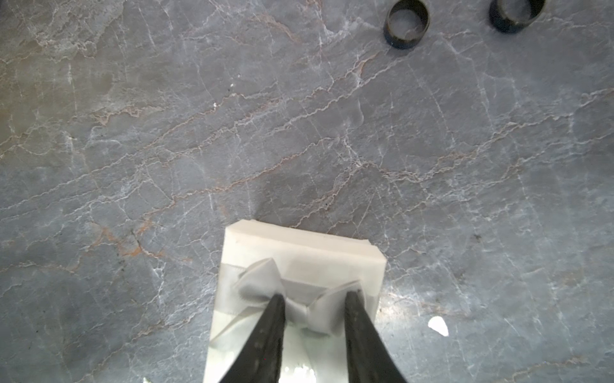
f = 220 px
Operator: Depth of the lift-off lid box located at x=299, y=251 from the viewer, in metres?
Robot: Roughly 0.095 metres
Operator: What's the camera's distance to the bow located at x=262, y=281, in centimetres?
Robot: Roughly 9.4 centimetres
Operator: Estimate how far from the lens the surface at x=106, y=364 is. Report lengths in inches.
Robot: Roughly 5.7 inches
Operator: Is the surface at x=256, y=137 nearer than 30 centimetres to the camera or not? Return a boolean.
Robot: True
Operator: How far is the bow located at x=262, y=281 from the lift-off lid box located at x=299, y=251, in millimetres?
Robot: Roughly 20 millimetres
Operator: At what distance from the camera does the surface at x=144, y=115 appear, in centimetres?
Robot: Roughly 13.8 centimetres
